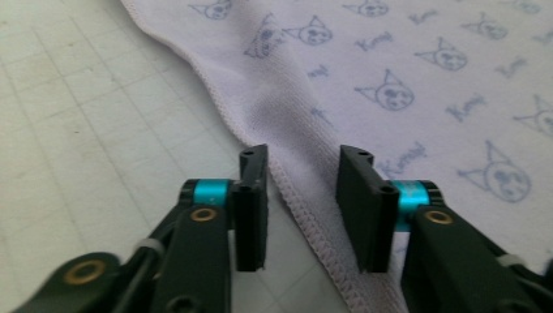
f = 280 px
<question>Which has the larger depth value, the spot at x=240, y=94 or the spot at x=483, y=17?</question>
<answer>The spot at x=483, y=17.</answer>
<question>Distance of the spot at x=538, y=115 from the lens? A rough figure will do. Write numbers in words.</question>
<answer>Fifteen centimetres.</answer>
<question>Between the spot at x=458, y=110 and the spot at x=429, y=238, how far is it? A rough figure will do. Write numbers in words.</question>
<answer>Eleven centimetres.</answer>
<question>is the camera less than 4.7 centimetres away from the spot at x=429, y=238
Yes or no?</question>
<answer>No.</answer>
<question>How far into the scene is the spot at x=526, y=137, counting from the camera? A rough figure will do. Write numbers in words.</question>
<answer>Thirteen centimetres.</answer>
